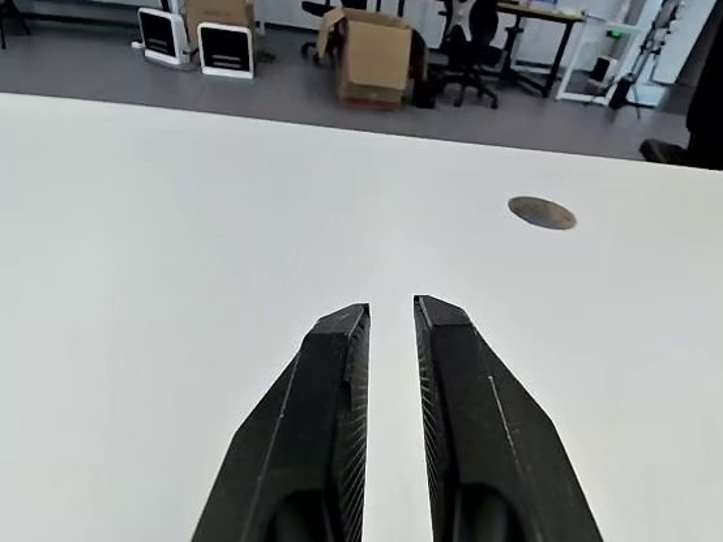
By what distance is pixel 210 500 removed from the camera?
0.055 metres

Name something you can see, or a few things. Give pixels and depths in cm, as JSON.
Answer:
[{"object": "grommet", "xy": [542, 212], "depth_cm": 35.5}]

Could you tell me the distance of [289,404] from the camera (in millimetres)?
62

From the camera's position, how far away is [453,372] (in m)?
0.065

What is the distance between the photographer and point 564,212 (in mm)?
360

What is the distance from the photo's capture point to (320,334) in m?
0.075

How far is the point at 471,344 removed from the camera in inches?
2.77

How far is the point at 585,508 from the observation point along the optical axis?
0.051m

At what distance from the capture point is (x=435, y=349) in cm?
7.0
